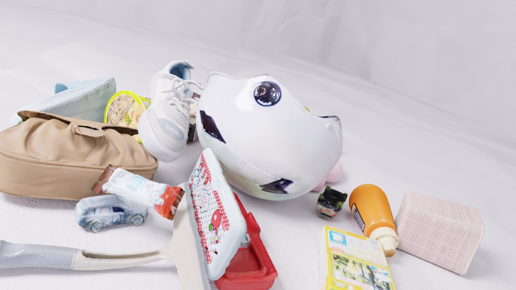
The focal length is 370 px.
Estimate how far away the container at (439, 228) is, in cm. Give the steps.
Edge pixels: (396, 215), (478, 245)
True size ≈ 14.1 cm
Size in pixels = √((478 - 396)² + (245 - 215)²) = 87 px
Depth = focal length × true size / size in pixels = 370 × 14.1 / 87 = 60.0 cm
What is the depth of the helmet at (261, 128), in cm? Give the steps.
Edge pixels: (197, 134), (342, 134)
True size ≈ 24.0 cm
Size in pixels = 342 - 197 = 145 px
Depth = focal length × true size / size in pixels = 370 × 24.0 / 145 = 61.2 cm
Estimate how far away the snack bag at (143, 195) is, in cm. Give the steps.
Edge pixels: (99, 177), (178, 205)
True size ≈ 10.2 cm
Size in pixels = √((178 - 99)² + (205 - 177)²) = 84 px
Depth = focal length × true size / size in pixels = 370 × 10.2 / 84 = 44.9 cm
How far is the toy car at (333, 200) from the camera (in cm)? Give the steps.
Edge pixels: (336, 190), (323, 218)
True size ≈ 5.5 cm
Size in pixels = √((336 - 323)² + (218 - 190)²) = 31 px
Depth = focal length × true size / size in pixels = 370 × 5.5 / 31 = 65.6 cm
